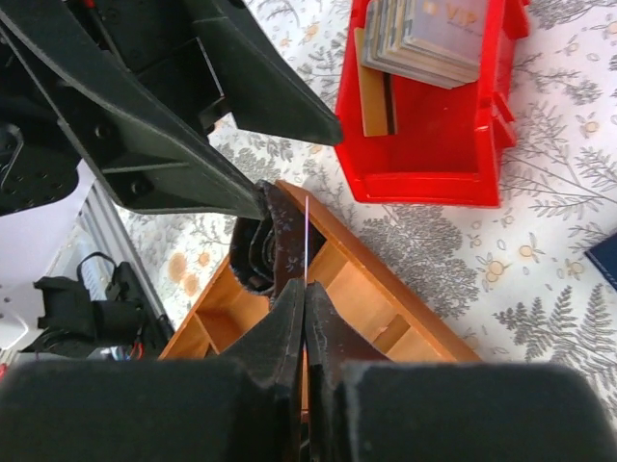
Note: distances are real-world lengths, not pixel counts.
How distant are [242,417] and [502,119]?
28.2 centimetres

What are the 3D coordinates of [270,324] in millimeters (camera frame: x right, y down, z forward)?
(-9, 22, 98)

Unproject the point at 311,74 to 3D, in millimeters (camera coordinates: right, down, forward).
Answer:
(4, -173, 463)

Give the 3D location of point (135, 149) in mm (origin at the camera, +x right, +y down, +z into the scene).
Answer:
(-76, -36, 182)

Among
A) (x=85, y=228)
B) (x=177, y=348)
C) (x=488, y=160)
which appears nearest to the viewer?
(x=488, y=160)

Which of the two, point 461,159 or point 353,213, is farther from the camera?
point 353,213

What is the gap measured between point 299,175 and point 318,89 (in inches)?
3.77

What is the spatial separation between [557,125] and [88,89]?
1.003 feet

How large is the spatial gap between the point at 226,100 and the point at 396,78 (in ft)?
0.692

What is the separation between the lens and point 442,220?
34.6cm

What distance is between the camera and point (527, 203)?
308 mm

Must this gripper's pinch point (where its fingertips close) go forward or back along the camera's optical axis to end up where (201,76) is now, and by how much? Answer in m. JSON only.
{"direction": "forward", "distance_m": 0.069}

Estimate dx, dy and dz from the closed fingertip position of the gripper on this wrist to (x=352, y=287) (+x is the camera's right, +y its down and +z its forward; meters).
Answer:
(0.041, 0.032, 0.233)

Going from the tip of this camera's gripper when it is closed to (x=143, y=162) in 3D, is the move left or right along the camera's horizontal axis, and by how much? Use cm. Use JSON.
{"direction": "left", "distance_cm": 7.0}

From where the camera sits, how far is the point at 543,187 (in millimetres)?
304

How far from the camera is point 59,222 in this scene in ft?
2.527

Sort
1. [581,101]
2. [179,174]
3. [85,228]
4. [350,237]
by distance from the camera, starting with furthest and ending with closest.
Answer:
[85,228] > [350,237] > [581,101] > [179,174]

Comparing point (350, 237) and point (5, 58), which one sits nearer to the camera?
point (5, 58)

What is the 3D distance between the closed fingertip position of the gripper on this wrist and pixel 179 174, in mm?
74

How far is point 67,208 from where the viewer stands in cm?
76.0

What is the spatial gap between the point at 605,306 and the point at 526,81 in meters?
0.176

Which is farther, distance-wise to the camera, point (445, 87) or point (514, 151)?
point (445, 87)

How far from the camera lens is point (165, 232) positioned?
58.8cm

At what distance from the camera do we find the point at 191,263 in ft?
1.772

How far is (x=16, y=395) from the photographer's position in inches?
1.24

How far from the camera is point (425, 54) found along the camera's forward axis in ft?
1.043

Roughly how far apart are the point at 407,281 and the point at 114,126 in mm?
259
